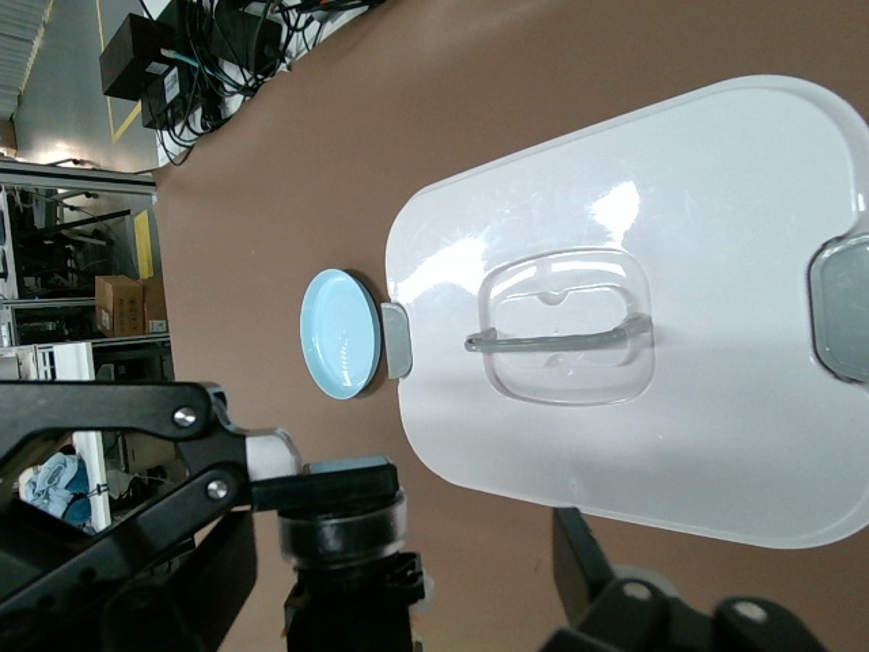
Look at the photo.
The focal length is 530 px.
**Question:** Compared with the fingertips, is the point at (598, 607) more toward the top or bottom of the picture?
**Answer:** The point at (598, 607) is nearer the bottom of the picture than the fingertips.

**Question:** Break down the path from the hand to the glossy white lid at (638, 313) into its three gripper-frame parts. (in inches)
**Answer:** Reaching the glossy white lid at (638, 313) means the fingers travel 5.0 in to the right, 2.1 in up and 5.5 in forward.

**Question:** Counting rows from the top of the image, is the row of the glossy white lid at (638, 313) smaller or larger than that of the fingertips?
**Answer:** The row number is smaller for the glossy white lid at (638, 313).

